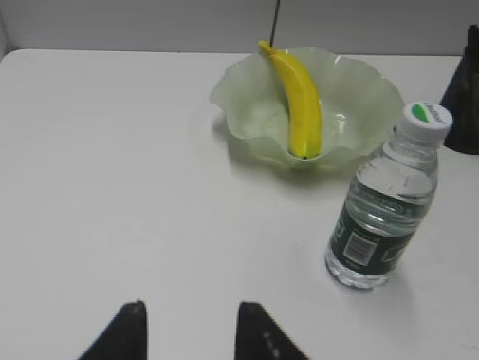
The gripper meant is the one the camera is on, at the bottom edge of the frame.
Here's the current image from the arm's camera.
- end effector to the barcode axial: 239 mm.
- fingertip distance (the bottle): 263 mm.
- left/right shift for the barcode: 140 mm to the right.
